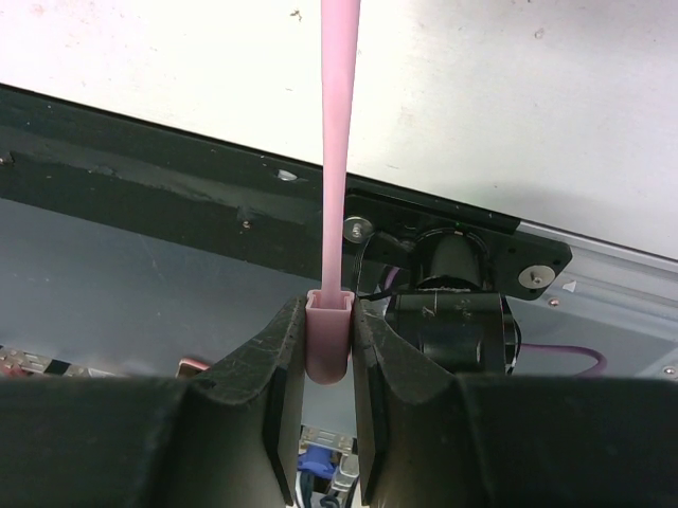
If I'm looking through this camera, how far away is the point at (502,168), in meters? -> 0.311 meters
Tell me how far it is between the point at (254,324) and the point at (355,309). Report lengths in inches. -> 16.2 inches
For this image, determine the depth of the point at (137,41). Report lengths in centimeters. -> 29.3 centimeters
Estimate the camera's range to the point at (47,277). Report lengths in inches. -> 20.8 inches
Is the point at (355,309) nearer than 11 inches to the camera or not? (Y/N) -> Y
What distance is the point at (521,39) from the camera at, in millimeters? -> 250 millimeters
